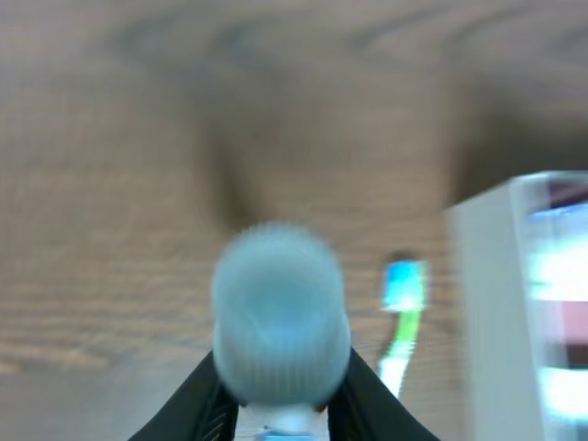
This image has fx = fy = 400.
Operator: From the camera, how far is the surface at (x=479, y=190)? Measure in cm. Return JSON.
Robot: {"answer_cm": 33.5}
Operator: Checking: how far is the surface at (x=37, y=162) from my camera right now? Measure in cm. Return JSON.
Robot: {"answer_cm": 29.3}
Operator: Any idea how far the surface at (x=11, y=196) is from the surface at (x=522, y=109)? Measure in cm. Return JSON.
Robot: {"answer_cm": 42.5}
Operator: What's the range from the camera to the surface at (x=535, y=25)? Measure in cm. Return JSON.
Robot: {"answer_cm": 37.6}
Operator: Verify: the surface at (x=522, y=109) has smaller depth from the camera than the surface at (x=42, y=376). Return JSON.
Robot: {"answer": false}
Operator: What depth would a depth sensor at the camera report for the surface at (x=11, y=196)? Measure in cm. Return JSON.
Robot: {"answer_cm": 28.6}
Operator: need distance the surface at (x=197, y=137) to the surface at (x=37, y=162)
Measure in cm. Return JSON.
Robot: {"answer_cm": 12.3}
